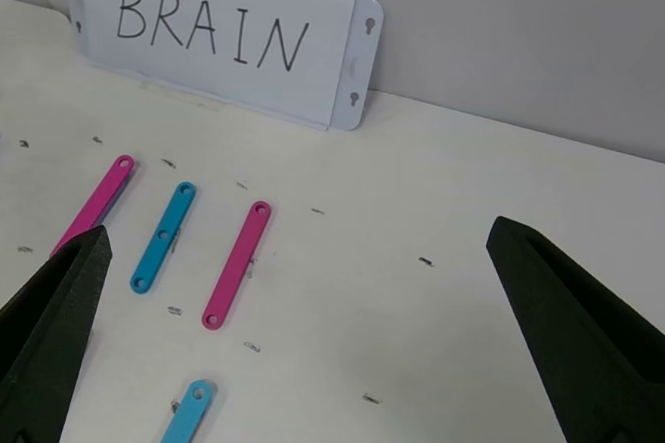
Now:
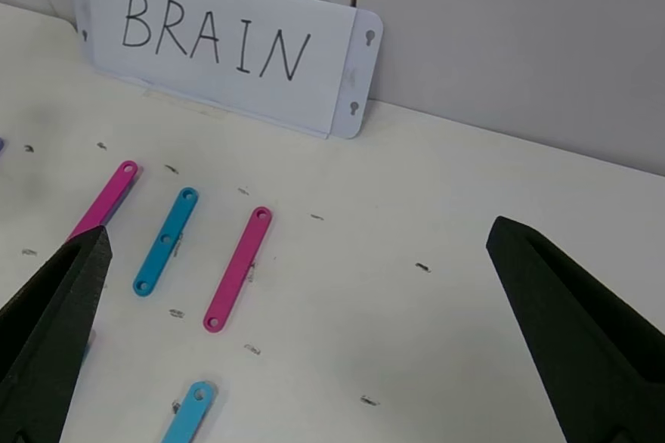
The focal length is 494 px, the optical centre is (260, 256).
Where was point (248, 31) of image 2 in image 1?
[245, 20]
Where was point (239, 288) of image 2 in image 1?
[239, 284]
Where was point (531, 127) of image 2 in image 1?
[537, 116]
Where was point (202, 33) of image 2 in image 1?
[197, 23]
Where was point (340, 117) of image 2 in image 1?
[340, 108]
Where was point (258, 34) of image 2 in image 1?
[255, 23]
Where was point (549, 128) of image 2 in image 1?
[555, 117]
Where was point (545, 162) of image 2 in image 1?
[551, 152]
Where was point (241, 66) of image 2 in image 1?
[238, 57]
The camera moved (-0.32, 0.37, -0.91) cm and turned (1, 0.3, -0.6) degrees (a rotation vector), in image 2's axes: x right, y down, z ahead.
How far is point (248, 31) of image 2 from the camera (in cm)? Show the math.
Same point in image 1: (245, 20)
Lens distortion: small
With the camera's turn undone = (245, 20) rotated by (-1, -0.3, 0.6) degrees = (245, 30)
Parallax in x = 245 − 248 = -3 px, too small to triangulate
Estimated depth ≈ 48.0 cm
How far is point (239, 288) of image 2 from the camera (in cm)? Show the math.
Same point in image 1: (239, 284)
Lens distortion: small
With the camera's turn undone = (239, 284) rotated by (-1, -0.3, 0.6) degrees = (236, 292)
Parallax in y = 292 − 288 = 4 px, too small to triangulate
Estimated depth ≈ 44.6 cm
